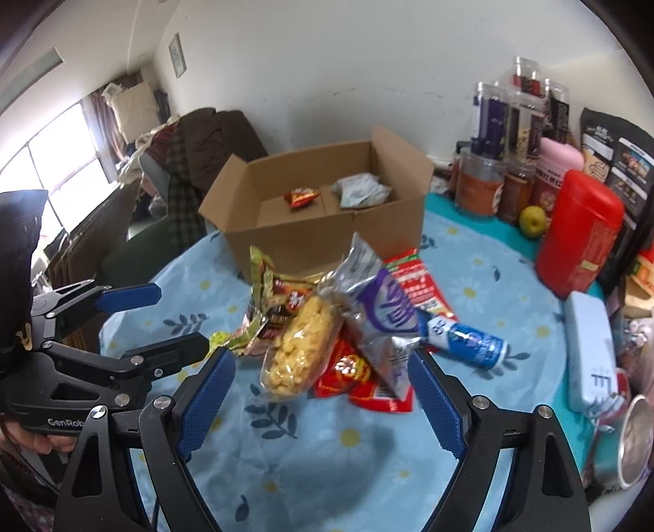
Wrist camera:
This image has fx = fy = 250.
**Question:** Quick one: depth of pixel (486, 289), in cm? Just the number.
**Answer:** 25.6

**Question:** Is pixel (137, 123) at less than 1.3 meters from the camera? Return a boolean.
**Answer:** False

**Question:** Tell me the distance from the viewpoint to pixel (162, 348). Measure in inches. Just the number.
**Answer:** 4.3

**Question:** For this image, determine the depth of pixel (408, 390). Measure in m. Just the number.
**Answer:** 0.179

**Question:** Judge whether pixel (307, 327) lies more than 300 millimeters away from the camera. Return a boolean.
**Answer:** False

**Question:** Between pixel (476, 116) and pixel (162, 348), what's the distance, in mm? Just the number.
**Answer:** 438

